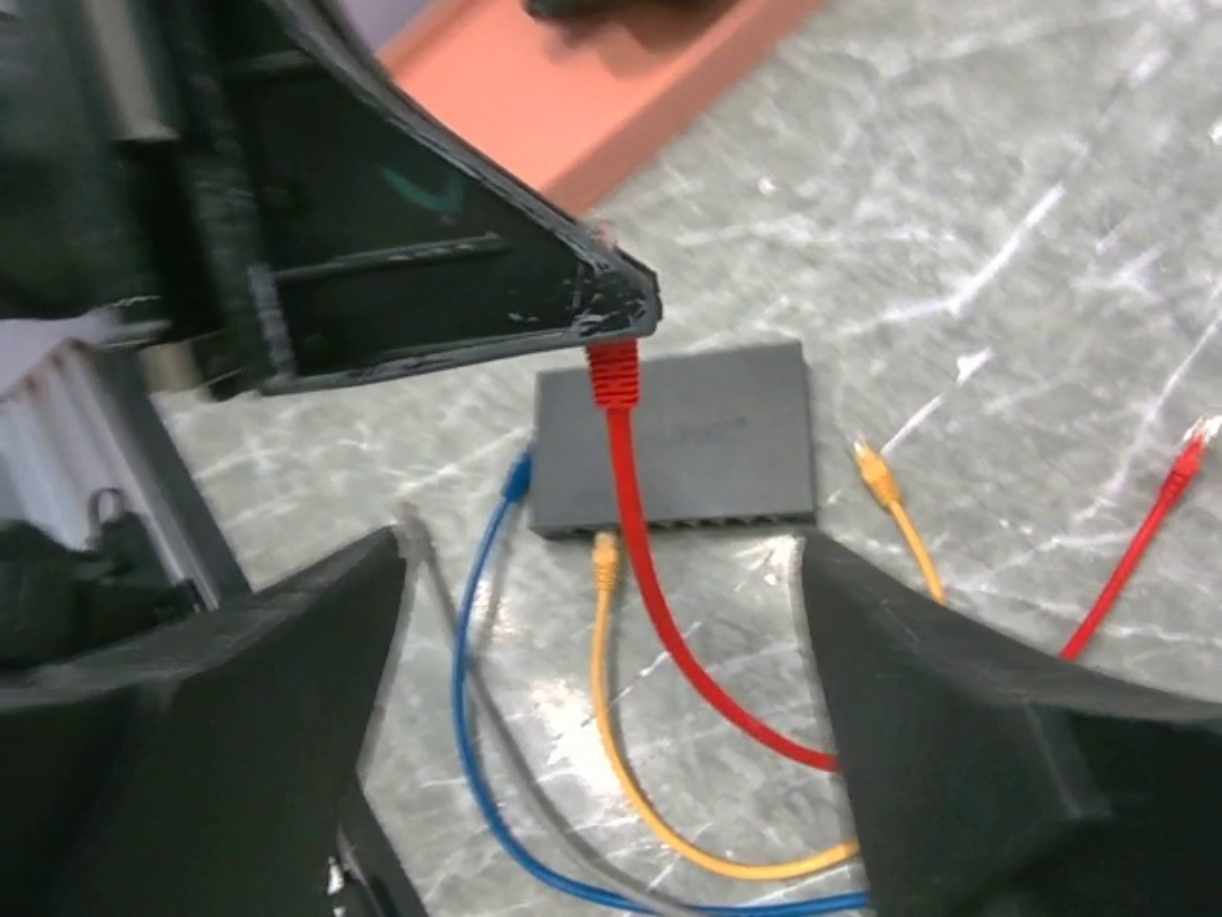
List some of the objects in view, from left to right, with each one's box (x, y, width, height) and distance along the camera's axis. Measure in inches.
1. orange plastic tray: [382, 0, 439, 214]; 21.4 in
2. yellow ethernet cable: [590, 533, 269, 350]; 16.5 in
3. yellow ethernet cable: [852, 437, 93, 167]; 15.6 in

